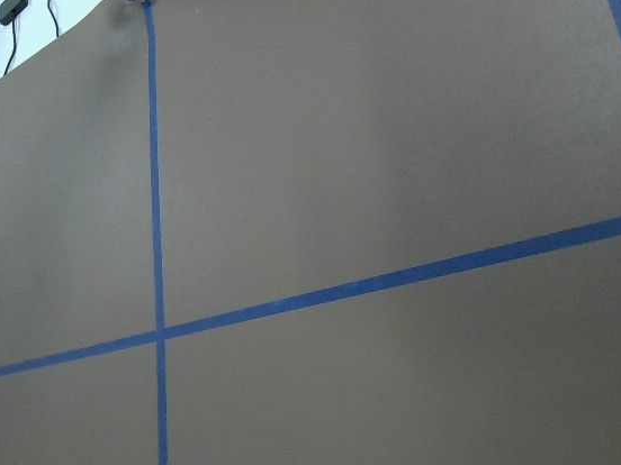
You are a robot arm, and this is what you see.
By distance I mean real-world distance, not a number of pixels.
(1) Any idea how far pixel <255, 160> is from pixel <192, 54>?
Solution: ~151 mm
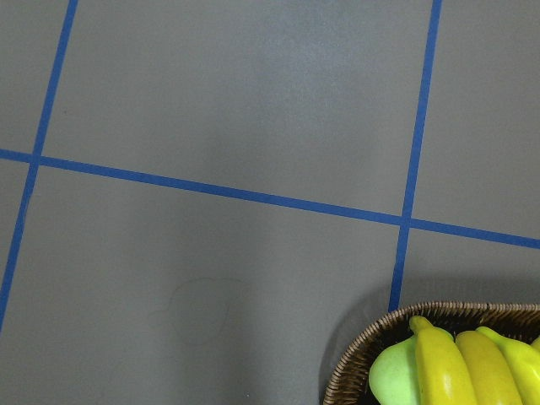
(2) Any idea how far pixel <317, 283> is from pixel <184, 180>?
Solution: ~178 mm
